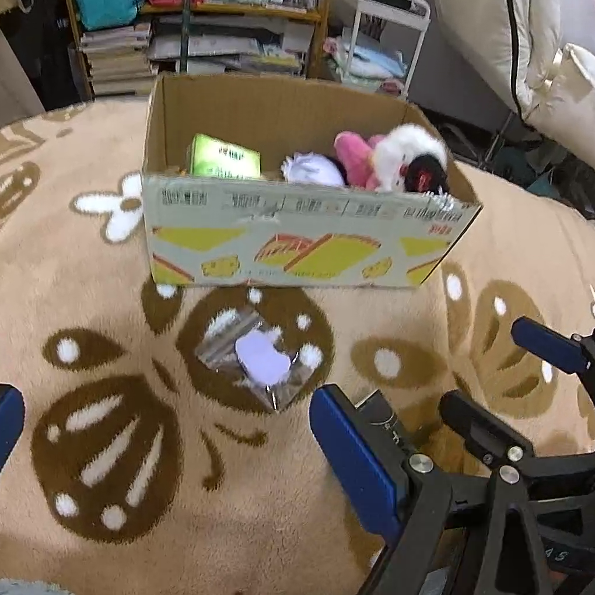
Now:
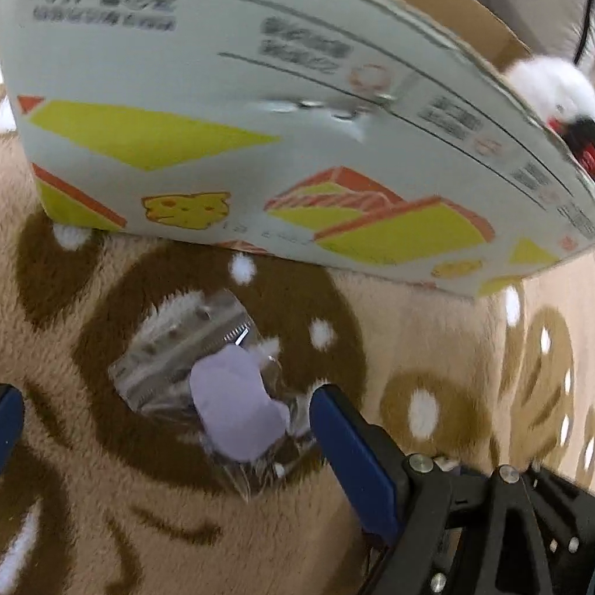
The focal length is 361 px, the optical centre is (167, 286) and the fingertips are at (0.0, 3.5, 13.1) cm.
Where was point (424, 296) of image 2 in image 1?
[371, 293]
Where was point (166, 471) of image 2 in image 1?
[230, 400]
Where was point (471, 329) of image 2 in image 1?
[415, 307]
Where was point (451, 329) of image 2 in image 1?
[398, 309]
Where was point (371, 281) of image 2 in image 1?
[329, 290]
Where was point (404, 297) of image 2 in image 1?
[355, 295]
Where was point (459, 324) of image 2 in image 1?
[405, 305]
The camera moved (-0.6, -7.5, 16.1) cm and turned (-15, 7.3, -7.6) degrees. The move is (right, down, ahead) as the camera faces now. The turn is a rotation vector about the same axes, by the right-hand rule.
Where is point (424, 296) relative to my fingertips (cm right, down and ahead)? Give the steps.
Match in image 1: (371, 293)
Lens distortion: too large to triangulate
Estimated depth ≈ 13.8 cm
Right of the camera ≈ 12.1 cm
Down from the camera ≈ 0.5 cm
Offset = (right, down, depth) − fingertips = (12.1, 0.5, 13.8) − (0.0, 3.5, 13.1) = (12.1, -3.0, 0.7) cm
Would the fingertips close on that exact spot? no
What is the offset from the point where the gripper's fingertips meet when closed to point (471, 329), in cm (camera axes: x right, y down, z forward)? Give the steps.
Match in image 1: (415, 307)
Lens distortion: too large to triangulate
Estimated depth ≈ 13.8 cm
Right of the camera ≈ 15.9 cm
Down from the camera ≈ 2.3 cm
Offset = (right, down, depth) − fingertips = (15.9, 2.3, 13.8) − (0.0, 3.5, 13.1) = (15.9, -1.2, 0.7) cm
Would the fingertips close on that exact spot? no
